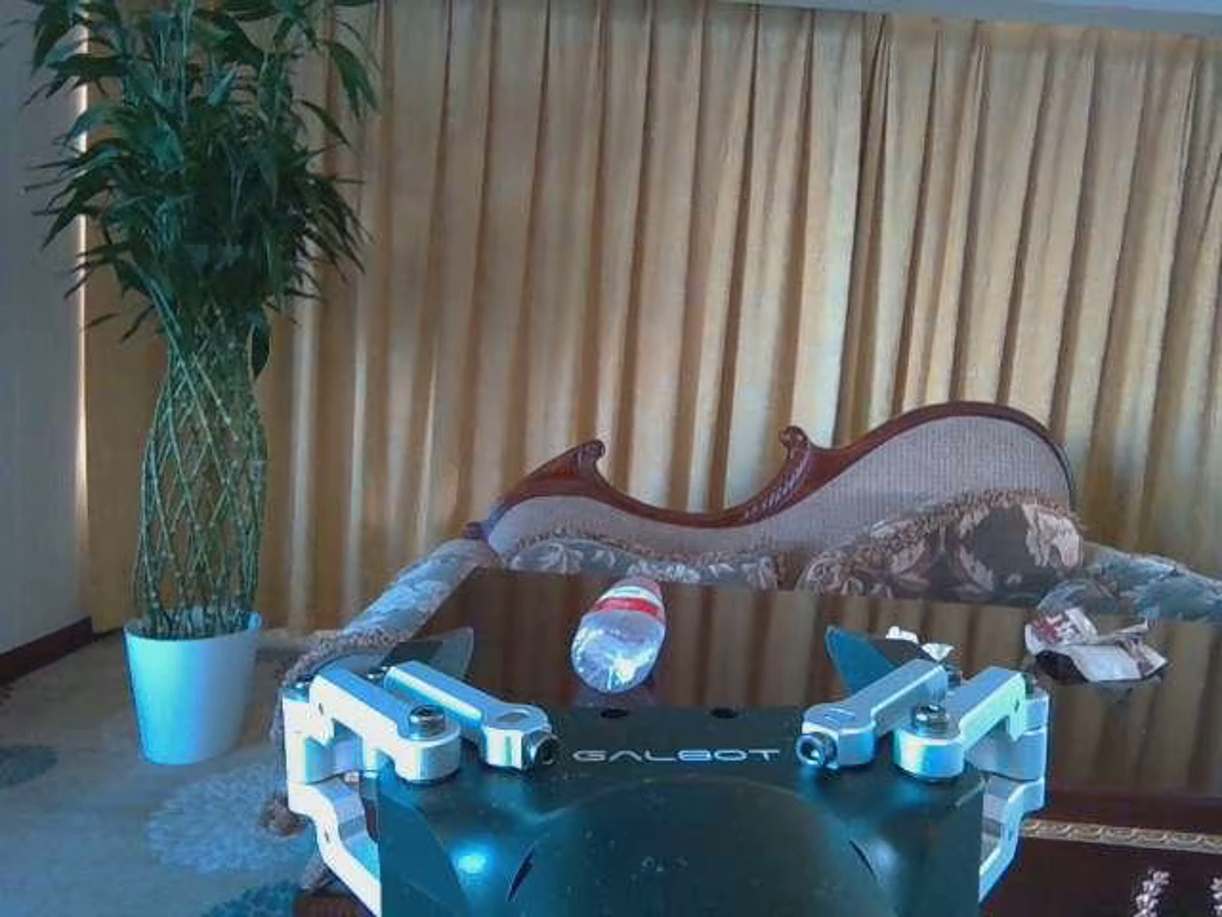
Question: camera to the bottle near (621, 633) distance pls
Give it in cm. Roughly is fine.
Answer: 60 cm.

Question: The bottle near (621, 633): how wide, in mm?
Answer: 69 mm.

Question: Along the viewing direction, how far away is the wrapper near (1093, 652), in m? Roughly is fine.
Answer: 0.73 m.

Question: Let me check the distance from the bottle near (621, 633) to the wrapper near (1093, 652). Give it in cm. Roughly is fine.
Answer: 49 cm.

